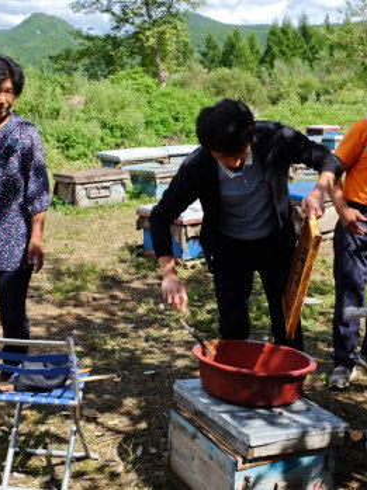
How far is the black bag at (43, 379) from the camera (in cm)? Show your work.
Edge pixels: (14, 375), (68, 378)
Actual size ≈ 28.6 cm
Size in the image = √((68 - 14)² + (378 - 375)²) = 54 px
Focal length ≈ 650 px
Depth = focal length · actual size / size in the image = 650 · 28.6 / 54 = 344.3 cm
